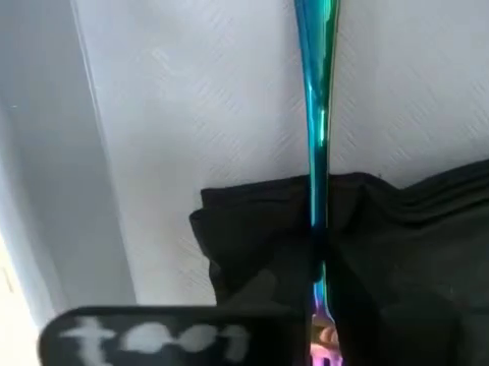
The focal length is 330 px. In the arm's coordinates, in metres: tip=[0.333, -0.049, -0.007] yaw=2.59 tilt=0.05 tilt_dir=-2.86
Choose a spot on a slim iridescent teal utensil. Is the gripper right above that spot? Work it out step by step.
Slim iridescent teal utensil: pixel (316, 153)
Spot straight below the gripper: (320, 231)
Error right in the image ≈ -0.002 m
Error up in the image ≈ 0.029 m
Image right, in the arm's axes = (cos(yaw), sin(yaw)) = (cos(2.59), sin(2.59)) = (-0.852, 0.524)
Image up, in the arm's axes = (-sin(yaw), cos(yaw)) = (-0.524, -0.852)
Move = error right × image right + error up × image up = -0.002 × (-0.852, 0.524) + 0.029 × (-0.524, -0.852) = (-0.013, -0.026) m
Target = tip + move = (0.333, -0.049) + (-0.013, -0.026) = (0.320, -0.075) m
Length of the move = √((-0.013)² + (-0.026)²) = 0.029 m
Lined up (within 0.02 m)? 0.029 ≥ 0.02, so no
